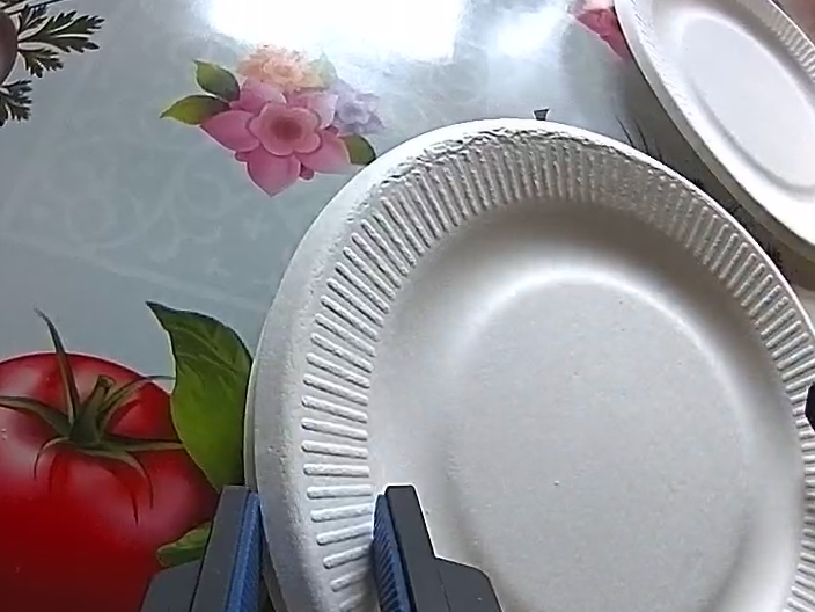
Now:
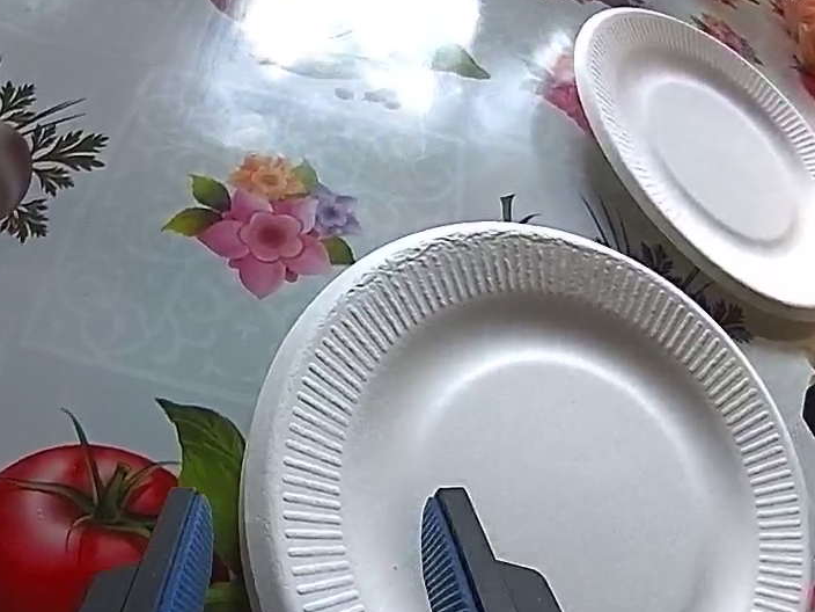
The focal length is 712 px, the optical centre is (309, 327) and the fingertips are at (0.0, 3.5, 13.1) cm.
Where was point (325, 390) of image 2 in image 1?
[353, 295]
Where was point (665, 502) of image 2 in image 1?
[712, 451]
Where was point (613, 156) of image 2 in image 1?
[653, 79]
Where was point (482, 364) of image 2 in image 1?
[524, 280]
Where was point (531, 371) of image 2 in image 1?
[578, 292]
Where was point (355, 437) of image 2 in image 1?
[386, 354]
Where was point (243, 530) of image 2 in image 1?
[251, 461]
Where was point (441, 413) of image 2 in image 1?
[480, 332]
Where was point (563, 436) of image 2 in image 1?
[610, 368]
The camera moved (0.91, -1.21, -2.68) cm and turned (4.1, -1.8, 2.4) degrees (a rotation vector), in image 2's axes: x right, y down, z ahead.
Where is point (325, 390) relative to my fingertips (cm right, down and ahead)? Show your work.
In image 1: (353, 295)
Lens distortion: small
Without the rotation = (353, 295) rotated by (-4.1, 1.8, -2.4) degrees = (375, 344)
Parallax in x = 375 - 325 = 50 px
Pixels from centre = 375 - 309 = 66 px
Depth = (focal length * move right - pixels from centre * move ahead) / parallax = (712 * 0.91 - 66 * (-2.68)) / 50 = (647.92 - (-176.88)) / 50 = 824.8 / 50 = 16.5 cm
Right of the camera = (x - centre x) * depth / focal length = (325 - 309) * 16.5 / 712 = 0.4 cm
Down from the camera = (y - centre y) * depth / focal length = (390 - 327) * 16.5 / 712 = 1.5 cm
Offset = (right, down, depth) - fingertips = (0.4, 1.5, 16.5) - (0.0, 3.5, 13.1) = (0.4, -2.0, 3.4) cm
If I closed now, would that point be between the fingertips? no
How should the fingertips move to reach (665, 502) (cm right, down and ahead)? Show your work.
In image 1: (712, 451)
Lens distortion: too large to triangulate
Depth ~ 19.4 cm
Right of the camera ~ 10.9 cm
Down from the camera ~ 5.3 cm
Offset = (right, down, depth) - fingertips = (10.9, 5.3, 19.4) - (0.0, 3.5, 13.1) = (10.9, 1.8, 6.3) cm
If I closed now, would that point be between the fingertips? no
